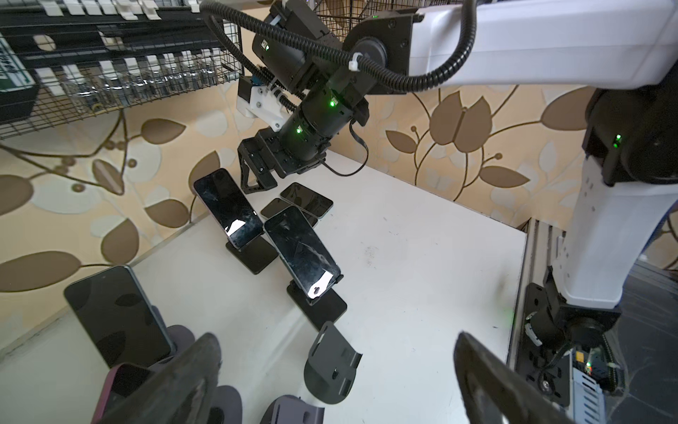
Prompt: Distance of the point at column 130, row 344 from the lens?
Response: about 33.4 centimeters

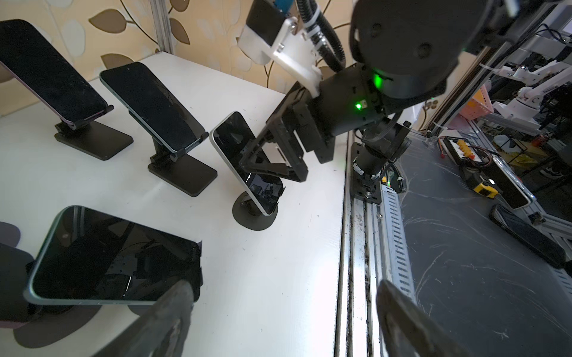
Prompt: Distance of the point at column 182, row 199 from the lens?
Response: about 36.3 centimeters

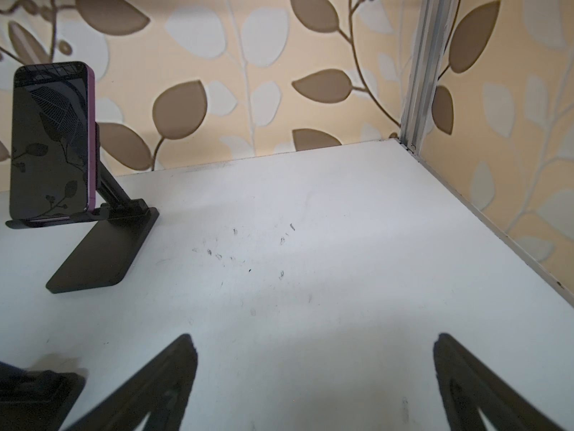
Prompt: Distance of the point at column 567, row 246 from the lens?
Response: about 23.3 centimeters

